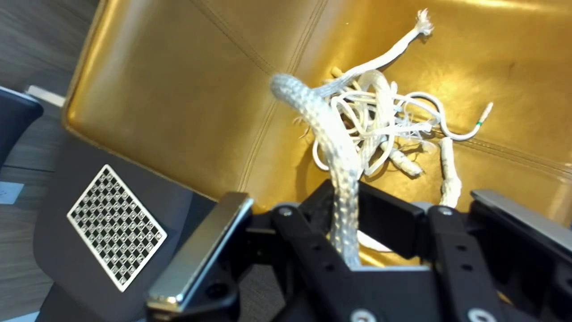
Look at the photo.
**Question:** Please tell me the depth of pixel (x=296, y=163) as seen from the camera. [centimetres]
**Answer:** 49.7

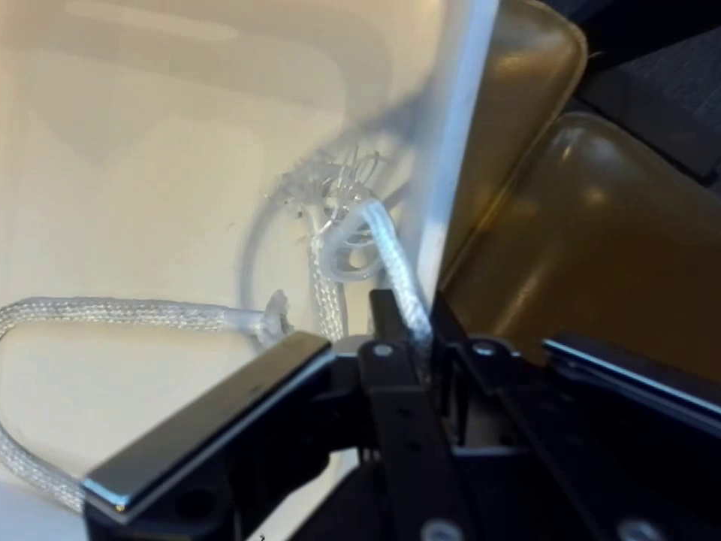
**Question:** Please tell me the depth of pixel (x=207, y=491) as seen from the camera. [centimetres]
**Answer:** 8.5

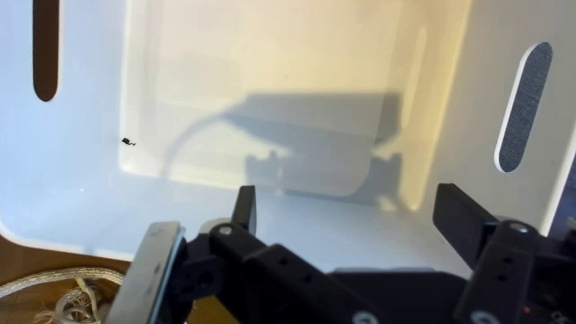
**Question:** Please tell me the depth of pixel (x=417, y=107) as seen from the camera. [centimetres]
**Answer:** 36.4

